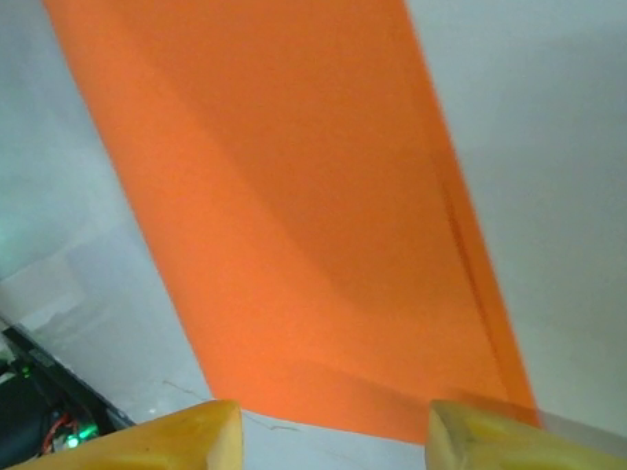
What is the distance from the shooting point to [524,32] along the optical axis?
6.0 cm

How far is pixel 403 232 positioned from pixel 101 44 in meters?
0.090

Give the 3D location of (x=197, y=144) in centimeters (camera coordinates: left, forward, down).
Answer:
(2.6, 12.1, -2.0)

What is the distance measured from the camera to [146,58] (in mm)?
119

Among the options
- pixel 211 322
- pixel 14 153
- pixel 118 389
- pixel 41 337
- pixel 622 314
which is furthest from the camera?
pixel 41 337

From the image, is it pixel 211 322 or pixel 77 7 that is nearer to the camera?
pixel 77 7

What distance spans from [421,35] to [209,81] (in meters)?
0.051

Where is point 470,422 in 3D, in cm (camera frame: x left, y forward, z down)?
(-2.4, 8.1, 2.8)

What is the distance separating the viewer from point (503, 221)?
0.244 feet

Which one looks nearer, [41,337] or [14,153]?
[14,153]

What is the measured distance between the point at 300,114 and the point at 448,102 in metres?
0.030

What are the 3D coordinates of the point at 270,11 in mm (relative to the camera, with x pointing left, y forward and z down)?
(7, 87, -36)

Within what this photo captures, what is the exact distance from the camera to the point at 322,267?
0.110m

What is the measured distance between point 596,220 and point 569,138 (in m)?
0.011

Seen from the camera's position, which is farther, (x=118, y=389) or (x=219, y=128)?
(x=118, y=389)

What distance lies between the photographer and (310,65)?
0.086 meters

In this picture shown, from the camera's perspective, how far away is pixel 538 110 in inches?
2.50

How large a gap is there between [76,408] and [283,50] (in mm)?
384

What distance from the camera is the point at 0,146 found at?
237mm

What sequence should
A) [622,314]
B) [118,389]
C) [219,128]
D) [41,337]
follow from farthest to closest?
[41,337], [118,389], [219,128], [622,314]

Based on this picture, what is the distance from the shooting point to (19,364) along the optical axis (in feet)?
1.549

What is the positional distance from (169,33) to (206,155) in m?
0.026

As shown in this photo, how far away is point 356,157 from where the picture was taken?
8.8 cm
